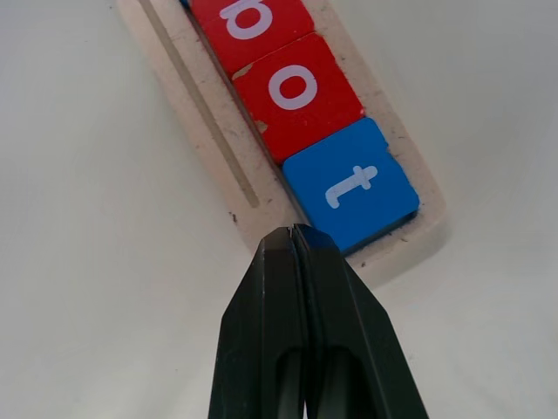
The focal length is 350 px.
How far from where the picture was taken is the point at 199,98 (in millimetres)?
113

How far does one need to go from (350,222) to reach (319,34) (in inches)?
2.41

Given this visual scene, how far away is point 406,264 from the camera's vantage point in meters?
0.106

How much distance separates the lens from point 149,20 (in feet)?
0.385

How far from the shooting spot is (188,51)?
0.115 meters

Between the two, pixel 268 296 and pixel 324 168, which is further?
pixel 324 168

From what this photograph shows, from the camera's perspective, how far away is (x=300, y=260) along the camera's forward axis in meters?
0.078

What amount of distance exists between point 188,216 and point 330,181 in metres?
0.050

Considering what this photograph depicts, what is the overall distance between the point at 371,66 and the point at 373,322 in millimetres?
88

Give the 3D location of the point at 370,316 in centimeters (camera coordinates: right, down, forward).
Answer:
(1.8, 2.0, 6.4)

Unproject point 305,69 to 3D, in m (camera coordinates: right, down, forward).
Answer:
(0.010, -0.044, 0.108)

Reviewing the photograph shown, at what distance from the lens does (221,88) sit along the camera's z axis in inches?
4.45

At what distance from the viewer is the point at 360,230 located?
0.327ft

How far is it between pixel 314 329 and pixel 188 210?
7.1 cm

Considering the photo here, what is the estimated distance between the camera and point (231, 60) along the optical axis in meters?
0.109

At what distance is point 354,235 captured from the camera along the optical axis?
0.099 m

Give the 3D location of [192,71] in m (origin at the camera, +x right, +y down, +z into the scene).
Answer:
(-0.027, -0.046, 0.114)

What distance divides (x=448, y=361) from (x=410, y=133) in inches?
2.88
